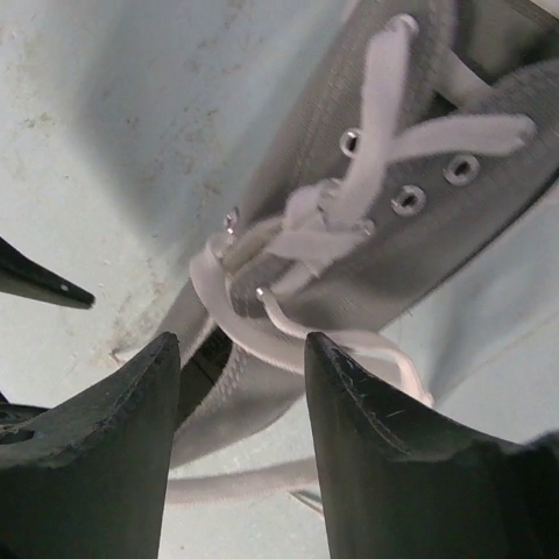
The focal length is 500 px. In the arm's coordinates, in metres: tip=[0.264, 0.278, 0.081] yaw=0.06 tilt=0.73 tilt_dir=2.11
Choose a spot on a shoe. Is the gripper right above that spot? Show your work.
Shoe: pixel (461, 96)
Where the gripper would land: (249, 331)
Offset right in the picture ≈ 0.055 m
Offset up in the picture ≈ 0.069 m
Picture right, in the arm's axes = (cos(yaw), sin(yaw)) = (cos(0.06), sin(0.06)) = (0.998, 0.060)
Picture up, in the arm's axes = (-sin(yaw), cos(yaw)) = (-0.060, 0.998)
Move = offset right × picture right + offset up × picture up = 0.055 × (0.998, 0.060) + 0.069 × (-0.060, 0.998) = (0.051, 0.072) m
Target = tip + move = (0.264, 0.278) + (0.051, 0.072) = (0.315, 0.350) m
Length of the move = √(0.051² + 0.072²) = 0.088 m
Lined up (within 0.02 m)? 0.088 ≥ 0.02, so no
